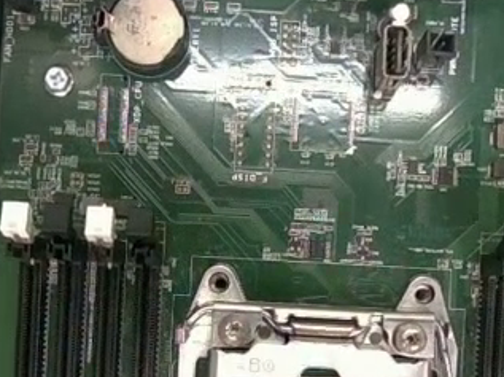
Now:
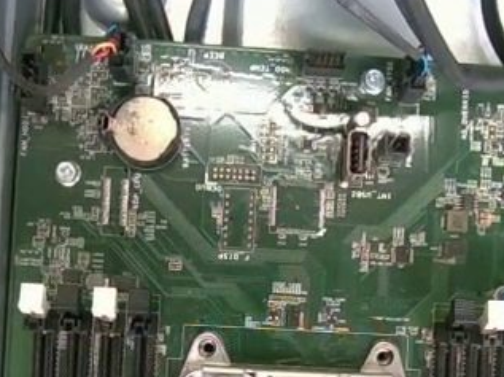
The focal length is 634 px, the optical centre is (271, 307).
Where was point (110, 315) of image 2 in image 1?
[106, 239]
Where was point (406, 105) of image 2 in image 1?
[450, 3]
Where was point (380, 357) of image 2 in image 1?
[419, 294]
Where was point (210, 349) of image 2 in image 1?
[223, 283]
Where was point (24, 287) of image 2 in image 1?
[6, 206]
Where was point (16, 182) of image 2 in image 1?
[0, 92]
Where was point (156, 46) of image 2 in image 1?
out of view
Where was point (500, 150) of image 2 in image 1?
out of view
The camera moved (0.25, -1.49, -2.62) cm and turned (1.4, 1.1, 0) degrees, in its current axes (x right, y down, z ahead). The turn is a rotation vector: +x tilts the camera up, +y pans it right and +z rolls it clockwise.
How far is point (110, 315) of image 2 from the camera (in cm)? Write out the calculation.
In image 1: (106, 239)
Lens distortion: small
Corrected for the turn = (106, 239) rotated by (-1.4, -1.1, 0) degrees = (93, 254)
Parallax in y = 254 - 315 = -61 px
Pixels from centre = 254 - 307 = -53 px
Depth = (focal length * move down - pixels from centre * move ahead) / parallax = (634 * (-1.49) - (-53) * (-2.62)) / (-61) = (-944.66 - 138.86) / (-61) = -1083.52 / (-61) = 17.8 cm
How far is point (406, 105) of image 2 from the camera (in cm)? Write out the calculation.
In image 1: (450, 3)
Lens distortion: small
Corrected for the turn = (450, 3) rotated by (-1.4, -1.1, 0) degrees = (435, 23)
Parallax in y = 23 - 105 = -82 px
Pixels from centre = 23 - 307 = -284 px
Depth = (focal length * move down - pixels from centre * move ahead) / parallax = (634 * (-1.49) - (-284) * (-2.62)) / (-82) = (-944.66 - 744.08) / (-82) = -1688.74 / (-82) = 20.6 cm
